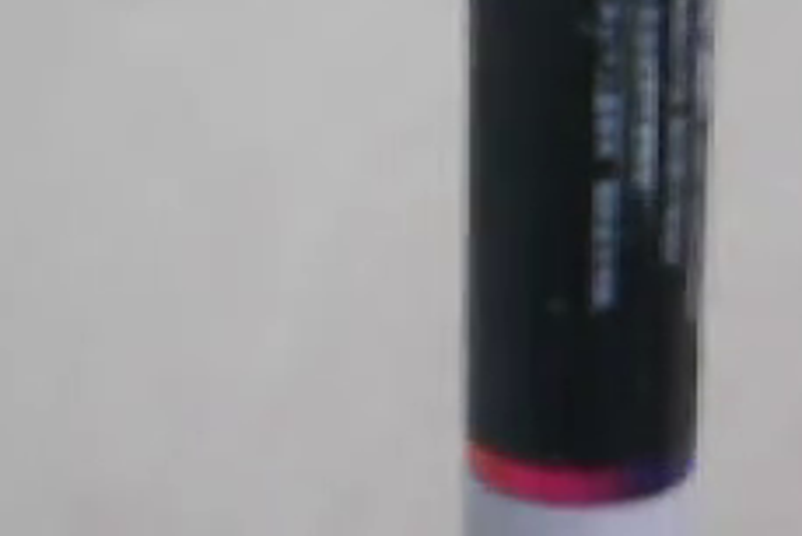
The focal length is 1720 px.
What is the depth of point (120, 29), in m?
0.238
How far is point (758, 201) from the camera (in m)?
0.217
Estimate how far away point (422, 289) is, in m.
0.229
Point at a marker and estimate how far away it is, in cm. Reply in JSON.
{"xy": [590, 29], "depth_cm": 8.7}
